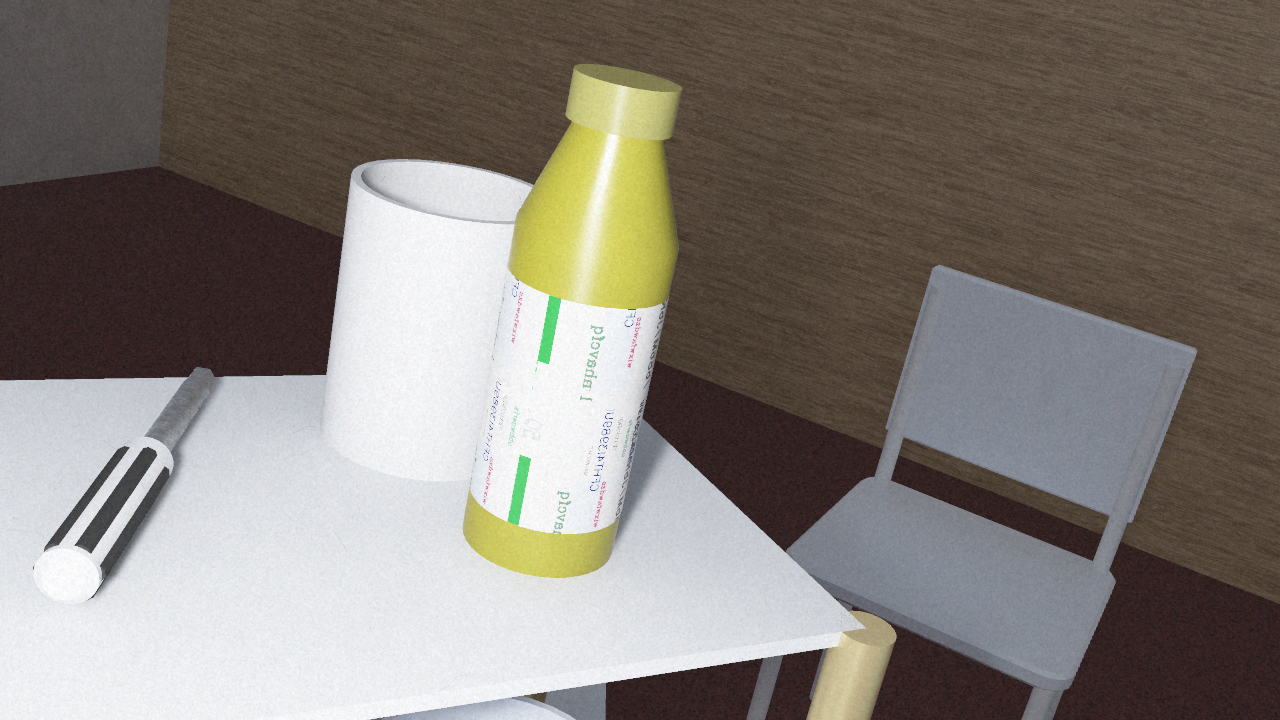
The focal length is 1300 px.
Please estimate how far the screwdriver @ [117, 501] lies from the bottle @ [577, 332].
Around 0.13 m, point to point.
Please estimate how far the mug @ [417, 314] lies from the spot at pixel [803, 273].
Around 3.24 m, point to point.
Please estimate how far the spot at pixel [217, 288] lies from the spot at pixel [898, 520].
Around 2.32 m, point to point.
